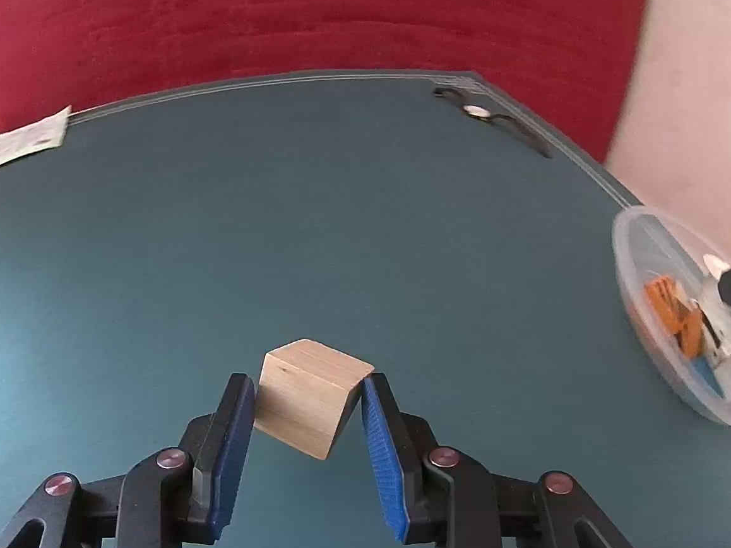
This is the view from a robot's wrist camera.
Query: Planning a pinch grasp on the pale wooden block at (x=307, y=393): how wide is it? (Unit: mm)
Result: The pale wooden block at (x=307, y=393): about 30 mm.
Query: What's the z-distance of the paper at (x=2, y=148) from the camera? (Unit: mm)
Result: Roughly 367 mm.
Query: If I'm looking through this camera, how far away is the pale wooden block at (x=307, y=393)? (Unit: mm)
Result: Roughly 112 mm from the viewpoint.
